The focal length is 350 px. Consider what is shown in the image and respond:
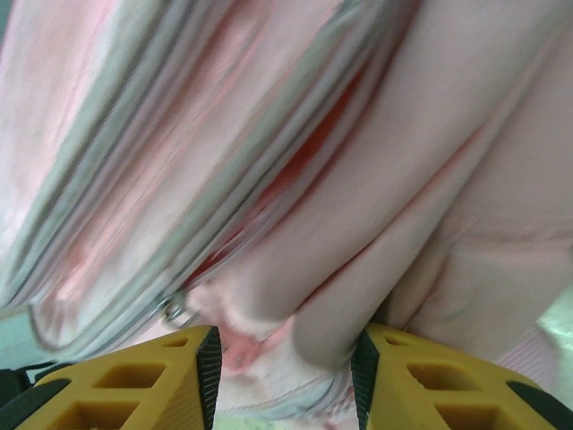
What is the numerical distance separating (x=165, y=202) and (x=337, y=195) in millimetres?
40

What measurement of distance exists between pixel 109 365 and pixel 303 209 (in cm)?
5.0

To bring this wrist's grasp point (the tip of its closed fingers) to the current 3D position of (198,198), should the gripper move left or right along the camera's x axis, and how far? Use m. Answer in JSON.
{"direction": "left", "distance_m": 0.019}

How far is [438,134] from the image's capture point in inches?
2.46

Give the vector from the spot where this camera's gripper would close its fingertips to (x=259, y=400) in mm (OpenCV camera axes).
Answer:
(-8, 18, 2)

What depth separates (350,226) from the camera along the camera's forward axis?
0.072 meters

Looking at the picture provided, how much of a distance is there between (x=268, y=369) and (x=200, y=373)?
0.072 ft

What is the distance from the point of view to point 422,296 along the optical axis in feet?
0.270

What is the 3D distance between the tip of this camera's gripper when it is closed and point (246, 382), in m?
0.016

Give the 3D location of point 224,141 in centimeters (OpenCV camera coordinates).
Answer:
(-1.2, -1.4, 6.9)

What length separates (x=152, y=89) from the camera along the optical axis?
72mm

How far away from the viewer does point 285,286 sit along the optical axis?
0.264 feet

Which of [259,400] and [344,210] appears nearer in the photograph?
[344,210]

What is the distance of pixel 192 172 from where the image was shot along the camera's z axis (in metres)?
0.076

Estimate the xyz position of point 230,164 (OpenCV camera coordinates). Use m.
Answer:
(-0.011, -0.010, 0.071)

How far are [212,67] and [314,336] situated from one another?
6.3cm

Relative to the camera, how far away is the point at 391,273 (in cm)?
7.6

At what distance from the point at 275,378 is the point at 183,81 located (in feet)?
0.247

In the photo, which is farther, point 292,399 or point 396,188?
point 292,399

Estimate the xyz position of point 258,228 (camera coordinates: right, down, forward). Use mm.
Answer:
(-6, 4, 81)

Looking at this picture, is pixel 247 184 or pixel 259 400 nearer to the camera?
pixel 247 184

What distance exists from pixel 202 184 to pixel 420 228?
0.046 metres

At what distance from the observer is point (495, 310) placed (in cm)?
7.8

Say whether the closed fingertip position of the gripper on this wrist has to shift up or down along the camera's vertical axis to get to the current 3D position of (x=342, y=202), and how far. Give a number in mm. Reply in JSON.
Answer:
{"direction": "up", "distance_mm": 36}

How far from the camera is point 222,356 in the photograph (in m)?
0.095
